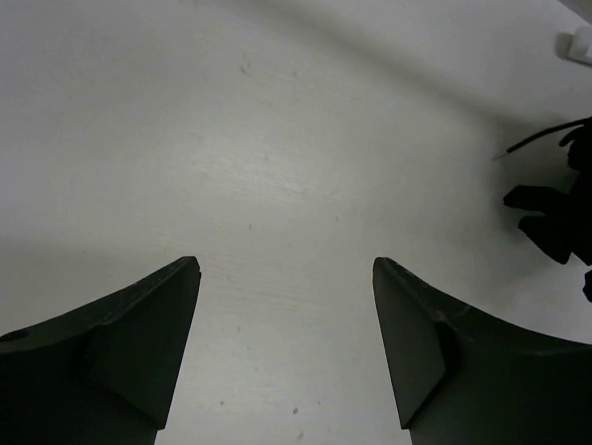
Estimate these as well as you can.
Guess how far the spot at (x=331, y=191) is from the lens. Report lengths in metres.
It's 0.346 metres away.
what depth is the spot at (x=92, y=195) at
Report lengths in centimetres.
Approximately 27.2 centimetres.
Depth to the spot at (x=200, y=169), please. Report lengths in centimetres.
Maybe 29.9 centimetres.
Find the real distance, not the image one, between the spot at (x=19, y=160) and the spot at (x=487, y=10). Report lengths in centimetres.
45.0 centimetres or so.
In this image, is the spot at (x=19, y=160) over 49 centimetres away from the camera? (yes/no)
No
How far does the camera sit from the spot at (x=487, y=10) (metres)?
Roughly 0.404 metres from the viewpoint.
